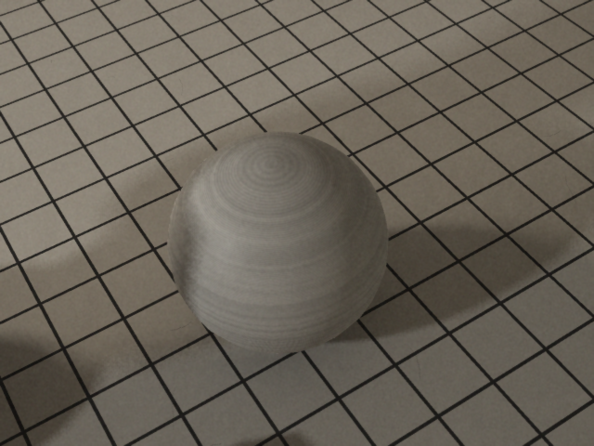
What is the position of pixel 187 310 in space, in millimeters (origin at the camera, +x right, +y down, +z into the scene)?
(-37, 29, 285)

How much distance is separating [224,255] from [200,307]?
0.069ft

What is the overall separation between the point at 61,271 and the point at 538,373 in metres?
0.16

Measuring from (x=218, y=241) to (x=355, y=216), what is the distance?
0.04 metres

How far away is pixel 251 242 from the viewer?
0.23 meters

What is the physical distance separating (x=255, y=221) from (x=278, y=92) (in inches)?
5.57

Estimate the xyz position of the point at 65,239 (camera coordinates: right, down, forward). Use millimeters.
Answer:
(-84, 6, 308)

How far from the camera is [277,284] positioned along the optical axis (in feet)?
0.75

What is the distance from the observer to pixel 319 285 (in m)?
0.23

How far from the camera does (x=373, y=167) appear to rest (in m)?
0.33

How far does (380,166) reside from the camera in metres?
0.33

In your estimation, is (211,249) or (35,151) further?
(35,151)

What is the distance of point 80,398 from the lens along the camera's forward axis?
0.868 ft

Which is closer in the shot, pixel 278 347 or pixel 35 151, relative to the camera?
pixel 278 347

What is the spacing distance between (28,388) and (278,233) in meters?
0.10

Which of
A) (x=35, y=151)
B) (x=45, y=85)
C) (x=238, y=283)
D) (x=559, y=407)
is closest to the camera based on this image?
(x=238, y=283)

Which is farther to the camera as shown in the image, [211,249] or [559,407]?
[559,407]

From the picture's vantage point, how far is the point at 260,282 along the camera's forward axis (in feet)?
0.75

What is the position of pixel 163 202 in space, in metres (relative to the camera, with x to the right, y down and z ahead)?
(-0.050, -0.008, 0.318)

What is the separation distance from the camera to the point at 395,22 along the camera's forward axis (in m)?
0.39

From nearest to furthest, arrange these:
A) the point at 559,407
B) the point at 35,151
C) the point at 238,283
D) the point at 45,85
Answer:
the point at 238,283 → the point at 559,407 → the point at 35,151 → the point at 45,85

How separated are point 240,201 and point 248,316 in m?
0.03

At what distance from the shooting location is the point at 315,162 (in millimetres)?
237
